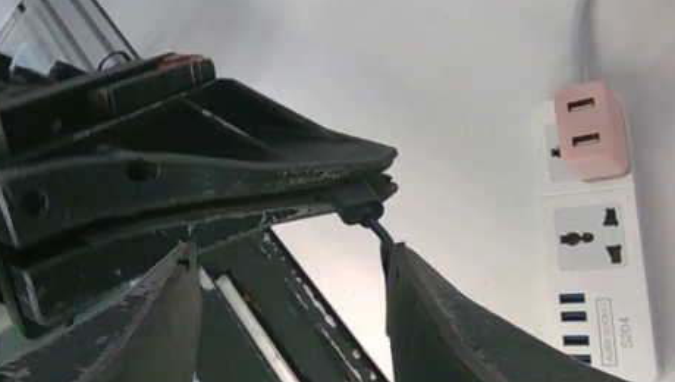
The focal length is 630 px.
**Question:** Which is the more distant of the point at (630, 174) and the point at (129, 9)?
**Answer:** That's the point at (129, 9).

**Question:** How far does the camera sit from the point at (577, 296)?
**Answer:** It's about 34.1 cm away.

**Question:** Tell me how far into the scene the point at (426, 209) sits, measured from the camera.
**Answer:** Somewhere near 42.4 cm.

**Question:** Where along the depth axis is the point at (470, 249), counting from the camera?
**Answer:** Roughly 40.5 cm.

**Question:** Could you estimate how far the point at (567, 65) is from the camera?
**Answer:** The camera is 39.7 cm from the point at (567, 65).

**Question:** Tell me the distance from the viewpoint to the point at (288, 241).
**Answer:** It's about 47.1 cm away.

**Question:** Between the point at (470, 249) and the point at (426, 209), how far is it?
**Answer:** Around 4.0 cm, point to point.

